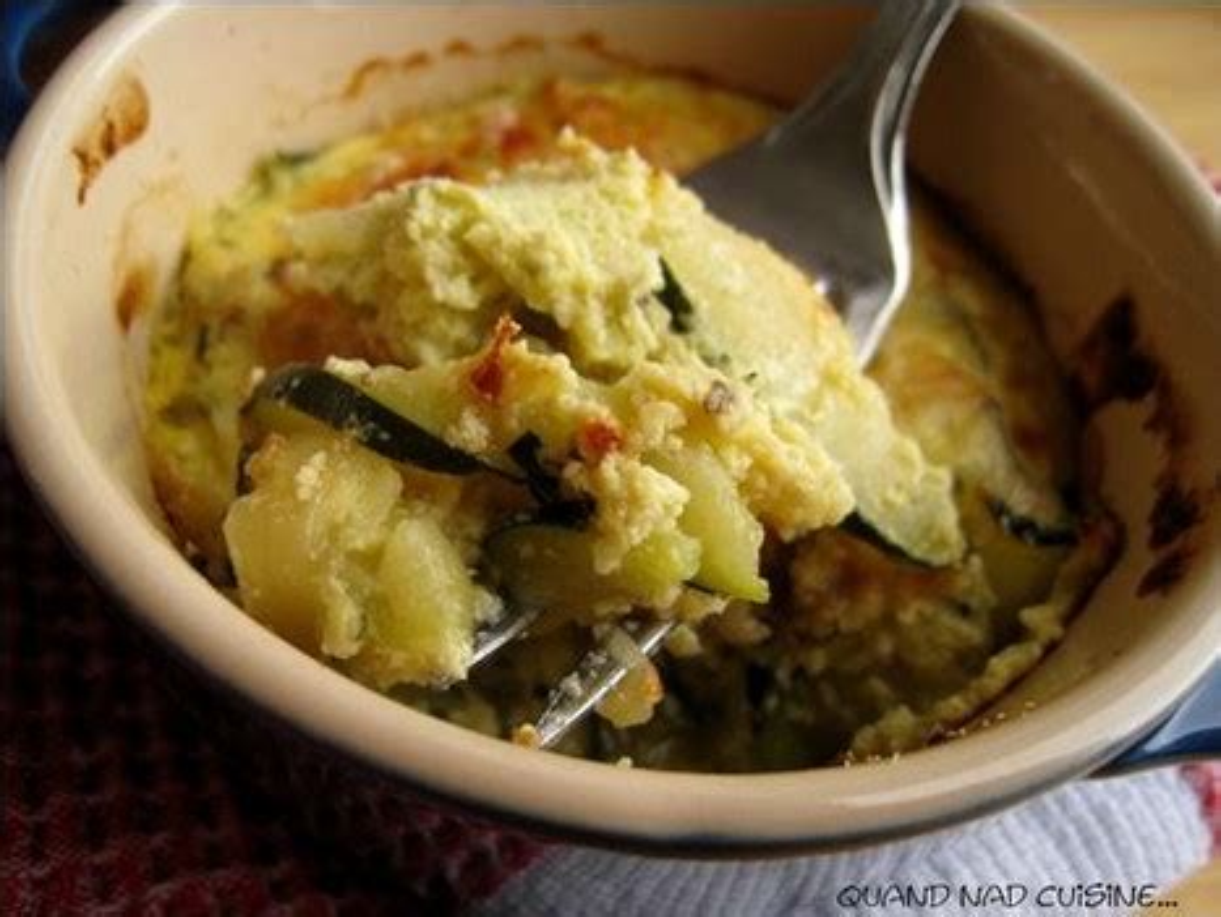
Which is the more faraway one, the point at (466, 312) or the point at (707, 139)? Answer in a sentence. It would be the point at (707, 139).
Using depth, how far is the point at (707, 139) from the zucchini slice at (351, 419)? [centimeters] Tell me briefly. Approximately 8.5cm.
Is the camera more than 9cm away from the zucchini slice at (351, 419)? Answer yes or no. Yes
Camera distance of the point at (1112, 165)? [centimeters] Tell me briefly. 27.7cm.
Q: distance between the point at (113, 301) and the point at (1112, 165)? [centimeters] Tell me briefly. approx 10.6cm
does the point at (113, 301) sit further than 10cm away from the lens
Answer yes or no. Yes
